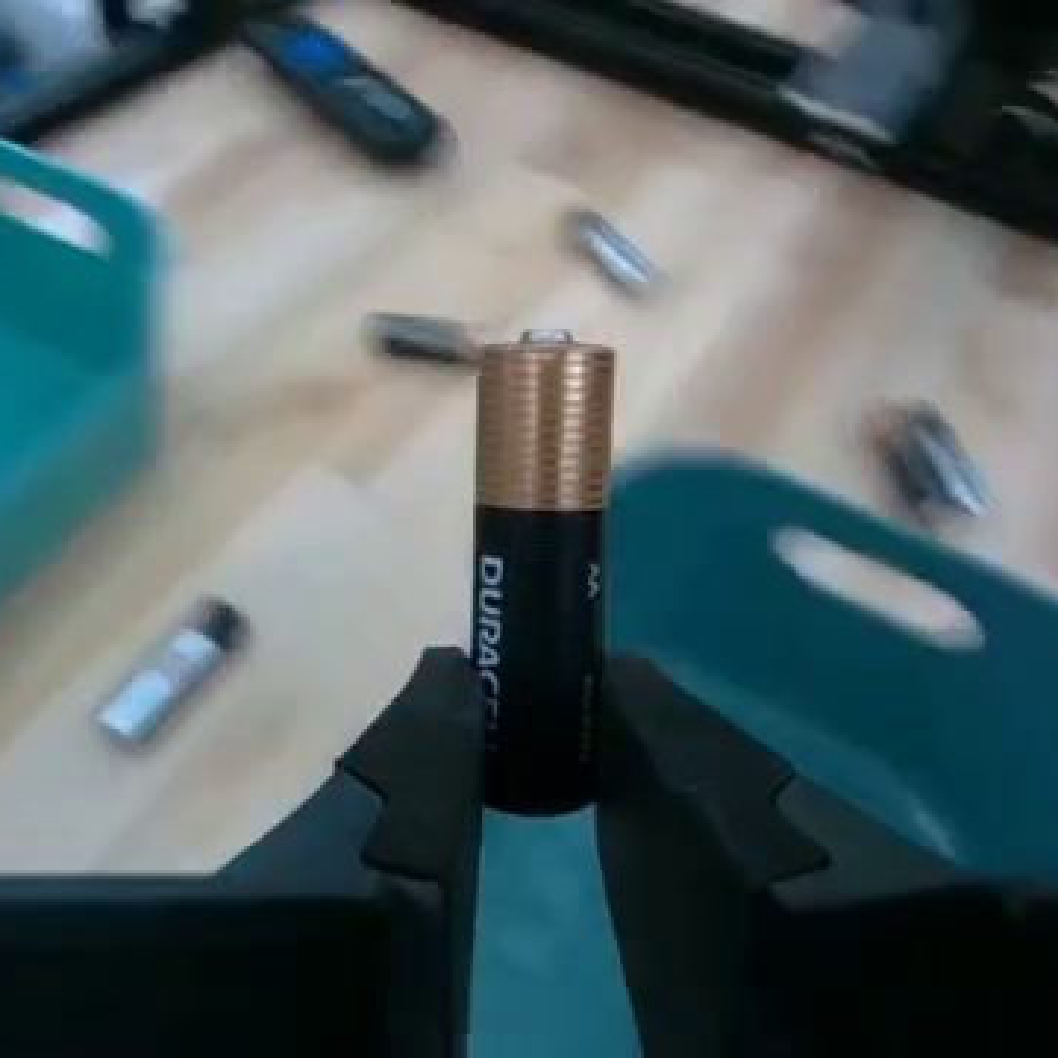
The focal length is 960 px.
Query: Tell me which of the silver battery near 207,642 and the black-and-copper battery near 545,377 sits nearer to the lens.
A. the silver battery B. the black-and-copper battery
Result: B
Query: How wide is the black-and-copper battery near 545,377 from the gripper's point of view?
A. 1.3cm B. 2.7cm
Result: A
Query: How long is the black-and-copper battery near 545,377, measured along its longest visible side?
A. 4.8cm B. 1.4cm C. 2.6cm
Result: A
